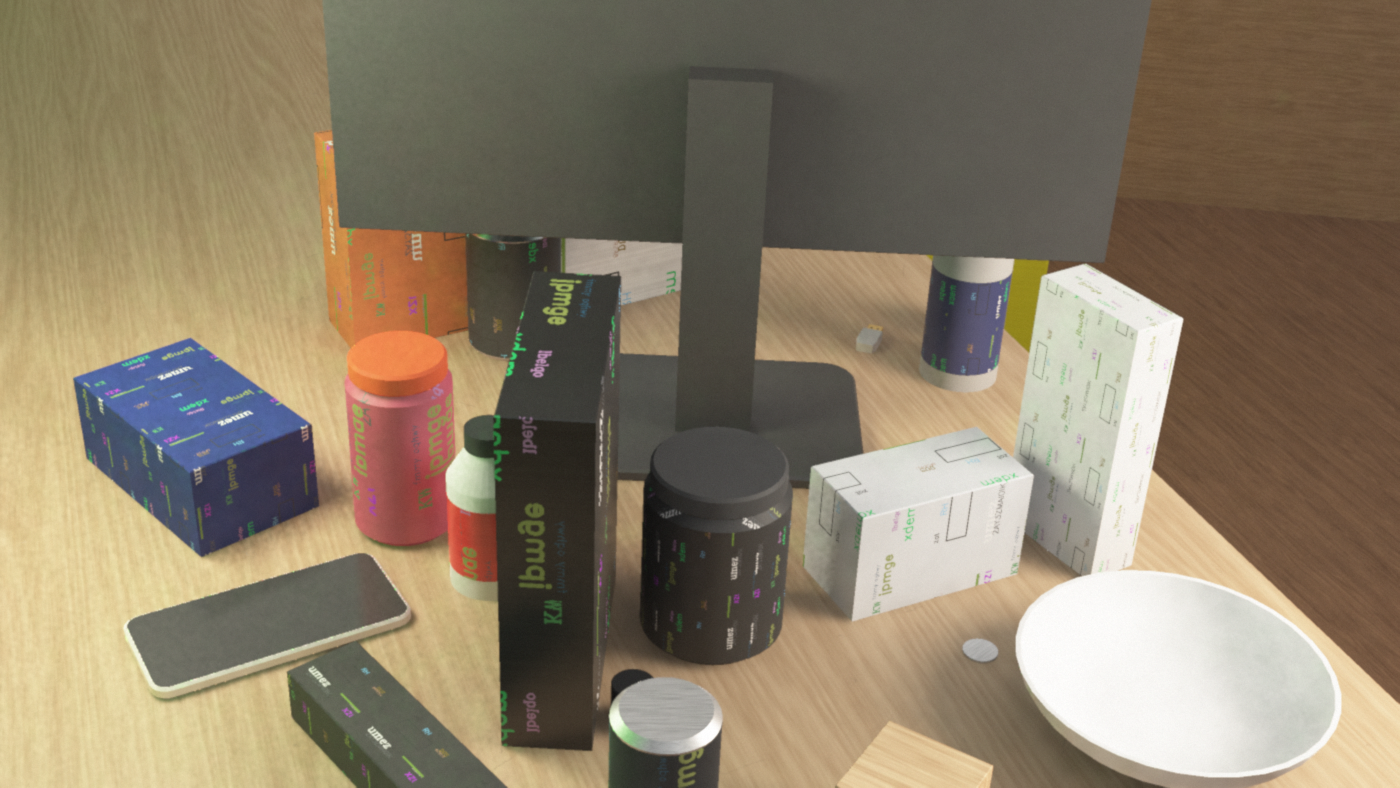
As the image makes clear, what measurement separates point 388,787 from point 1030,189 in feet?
1.939

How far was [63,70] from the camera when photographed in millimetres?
1852

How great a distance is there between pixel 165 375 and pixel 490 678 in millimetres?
342

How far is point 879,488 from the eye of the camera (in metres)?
1.061

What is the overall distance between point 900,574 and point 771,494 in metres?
0.137

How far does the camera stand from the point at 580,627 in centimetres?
91.5

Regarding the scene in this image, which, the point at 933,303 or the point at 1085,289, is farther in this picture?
the point at 933,303

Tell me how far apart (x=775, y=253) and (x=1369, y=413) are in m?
1.745

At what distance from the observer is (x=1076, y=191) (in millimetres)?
1166

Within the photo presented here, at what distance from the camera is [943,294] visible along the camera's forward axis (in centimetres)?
129.5

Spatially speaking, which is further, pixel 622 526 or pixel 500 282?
pixel 500 282

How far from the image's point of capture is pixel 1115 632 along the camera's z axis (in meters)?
1.050

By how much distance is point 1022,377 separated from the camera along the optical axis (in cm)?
135.1

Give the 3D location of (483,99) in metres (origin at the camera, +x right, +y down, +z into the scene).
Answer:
(-0.146, -0.198, 1.142)

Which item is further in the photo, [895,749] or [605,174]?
[605,174]

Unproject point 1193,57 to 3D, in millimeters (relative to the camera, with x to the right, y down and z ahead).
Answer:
(1012, -690, 3479)

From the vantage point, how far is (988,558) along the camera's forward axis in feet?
3.613
